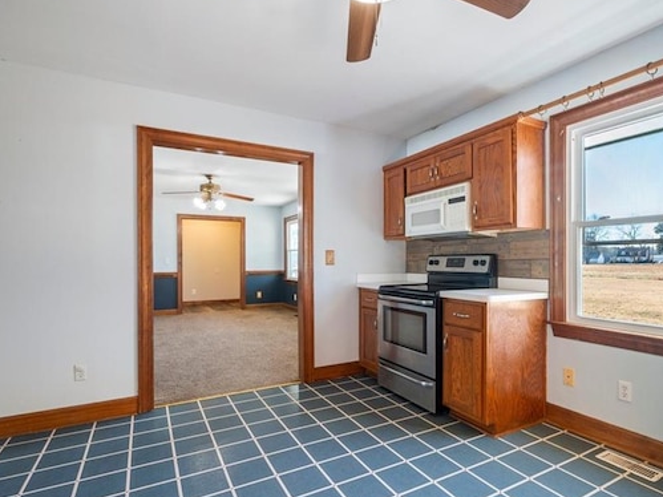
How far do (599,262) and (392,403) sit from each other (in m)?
1.79

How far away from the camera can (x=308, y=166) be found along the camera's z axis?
3.52 metres

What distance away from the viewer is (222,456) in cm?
212

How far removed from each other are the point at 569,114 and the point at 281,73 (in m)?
1.99

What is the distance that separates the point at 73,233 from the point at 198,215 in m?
5.57

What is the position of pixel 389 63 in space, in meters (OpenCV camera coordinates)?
(0.40, -1.23, 2.46)

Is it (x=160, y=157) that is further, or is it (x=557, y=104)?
(x=160, y=157)

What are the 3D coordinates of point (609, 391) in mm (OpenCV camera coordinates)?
(1703, 875, 2134)

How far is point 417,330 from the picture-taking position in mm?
2771

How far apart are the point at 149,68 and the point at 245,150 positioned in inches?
35.4

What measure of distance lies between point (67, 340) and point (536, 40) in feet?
11.9

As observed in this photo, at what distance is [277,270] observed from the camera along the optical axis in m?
8.79

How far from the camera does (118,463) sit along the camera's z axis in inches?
81.9

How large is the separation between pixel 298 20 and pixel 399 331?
2272 mm

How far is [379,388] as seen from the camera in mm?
3200

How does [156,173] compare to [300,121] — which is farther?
[156,173]

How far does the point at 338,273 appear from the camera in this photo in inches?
144

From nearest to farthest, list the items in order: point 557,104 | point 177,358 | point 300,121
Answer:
point 557,104 → point 300,121 → point 177,358

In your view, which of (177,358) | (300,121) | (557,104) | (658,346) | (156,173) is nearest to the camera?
(658,346)

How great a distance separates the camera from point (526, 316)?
2.41 m

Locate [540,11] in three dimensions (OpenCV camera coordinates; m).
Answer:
(1.11, -1.26, 1.92)

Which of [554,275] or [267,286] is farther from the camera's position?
[267,286]

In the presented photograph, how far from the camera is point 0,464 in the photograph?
82.7 inches
